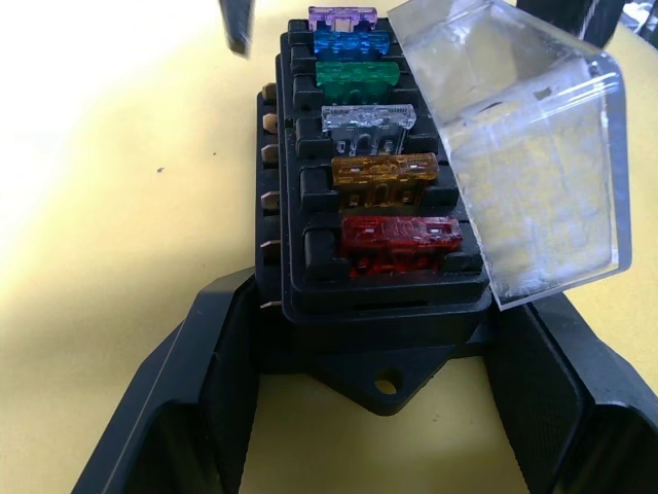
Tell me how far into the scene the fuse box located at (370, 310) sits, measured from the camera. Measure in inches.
2.9 inches.
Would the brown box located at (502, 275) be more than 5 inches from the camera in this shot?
Not in view.
